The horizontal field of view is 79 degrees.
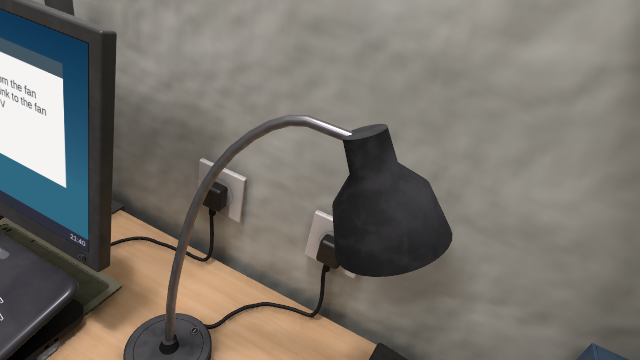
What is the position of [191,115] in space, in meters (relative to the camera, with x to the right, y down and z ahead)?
(-0.190, -0.095, 0.572)

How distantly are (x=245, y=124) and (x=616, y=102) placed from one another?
417 millimetres

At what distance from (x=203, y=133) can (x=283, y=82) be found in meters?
0.166

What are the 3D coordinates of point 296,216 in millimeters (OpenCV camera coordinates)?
(-35, 54, 569)

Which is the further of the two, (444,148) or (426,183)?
(444,148)

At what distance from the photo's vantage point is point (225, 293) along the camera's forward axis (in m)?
0.603

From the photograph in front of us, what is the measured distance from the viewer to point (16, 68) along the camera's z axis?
394mm

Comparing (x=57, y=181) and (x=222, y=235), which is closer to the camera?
(x=57, y=181)

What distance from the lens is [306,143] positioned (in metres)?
0.509

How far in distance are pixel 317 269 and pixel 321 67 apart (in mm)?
305

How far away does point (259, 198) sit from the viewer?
0.585 metres

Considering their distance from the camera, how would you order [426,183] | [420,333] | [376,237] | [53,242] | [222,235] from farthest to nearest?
[222,235], [420,333], [53,242], [426,183], [376,237]

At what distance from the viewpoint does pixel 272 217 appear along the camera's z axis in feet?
1.935

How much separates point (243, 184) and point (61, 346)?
305 millimetres

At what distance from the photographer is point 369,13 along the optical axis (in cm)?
40.8

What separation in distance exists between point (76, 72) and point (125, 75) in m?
0.248

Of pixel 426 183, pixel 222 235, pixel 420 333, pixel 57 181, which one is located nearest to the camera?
pixel 426 183

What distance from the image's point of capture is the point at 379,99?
44.3 centimetres

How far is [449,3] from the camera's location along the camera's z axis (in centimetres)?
37.4

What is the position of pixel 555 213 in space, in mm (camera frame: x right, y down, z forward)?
(253, 36, 415)

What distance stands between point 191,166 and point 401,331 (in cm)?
41.2

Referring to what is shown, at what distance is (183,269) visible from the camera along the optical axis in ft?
2.054

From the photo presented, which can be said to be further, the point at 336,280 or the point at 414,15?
the point at 336,280
